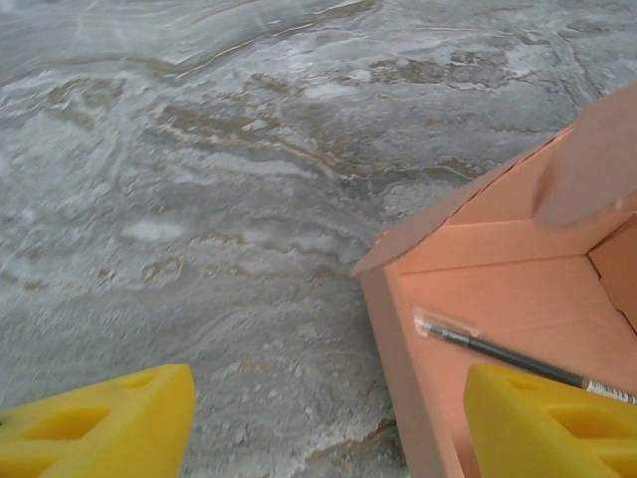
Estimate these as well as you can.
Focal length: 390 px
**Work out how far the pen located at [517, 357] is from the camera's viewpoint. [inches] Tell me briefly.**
The pen located at [517, 357] sits about 7.8 inches away.

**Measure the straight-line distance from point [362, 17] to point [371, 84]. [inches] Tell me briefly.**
Looks like 3.2 inches.

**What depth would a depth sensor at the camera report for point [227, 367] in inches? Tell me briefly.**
Its depth is about 7.5 inches.

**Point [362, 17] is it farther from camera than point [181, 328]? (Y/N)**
Y

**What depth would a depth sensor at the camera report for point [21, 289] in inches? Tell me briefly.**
7.8 inches or so.

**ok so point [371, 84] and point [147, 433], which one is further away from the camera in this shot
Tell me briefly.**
Point [371, 84] is further.

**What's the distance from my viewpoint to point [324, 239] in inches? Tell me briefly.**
The camera is 9.0 inches from point [324, 239].

